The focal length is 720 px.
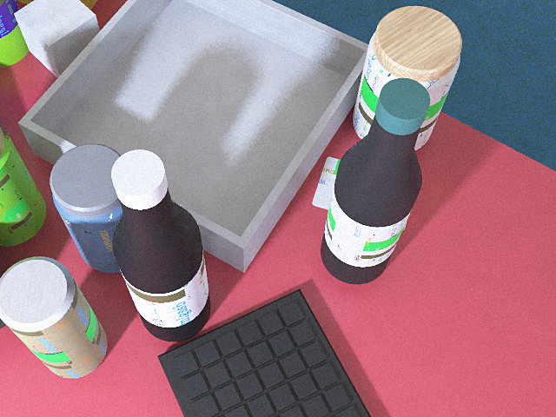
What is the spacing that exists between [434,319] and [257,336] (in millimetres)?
152

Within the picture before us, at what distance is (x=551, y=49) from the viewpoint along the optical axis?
3.405 feet

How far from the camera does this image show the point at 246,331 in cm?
58.6

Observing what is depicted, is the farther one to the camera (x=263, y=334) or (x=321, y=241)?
(x=321, y=241)

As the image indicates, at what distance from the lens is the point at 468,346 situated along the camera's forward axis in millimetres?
605

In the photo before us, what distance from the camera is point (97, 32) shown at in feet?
2.30

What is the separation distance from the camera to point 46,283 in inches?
18.70

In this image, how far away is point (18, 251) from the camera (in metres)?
0.63

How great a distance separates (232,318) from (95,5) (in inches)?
14.74

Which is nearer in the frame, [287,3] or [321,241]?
[321,241]

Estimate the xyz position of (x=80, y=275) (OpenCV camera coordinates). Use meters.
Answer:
(-0.171, 0.058, 0.620)

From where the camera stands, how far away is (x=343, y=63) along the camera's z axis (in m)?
0.71

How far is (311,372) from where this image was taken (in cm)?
57.5

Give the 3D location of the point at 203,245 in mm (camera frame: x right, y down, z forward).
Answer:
(-64, 32, 626)

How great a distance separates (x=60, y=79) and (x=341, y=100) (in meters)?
0.26

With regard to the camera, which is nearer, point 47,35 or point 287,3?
point 47,35

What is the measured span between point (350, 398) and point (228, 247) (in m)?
0.15
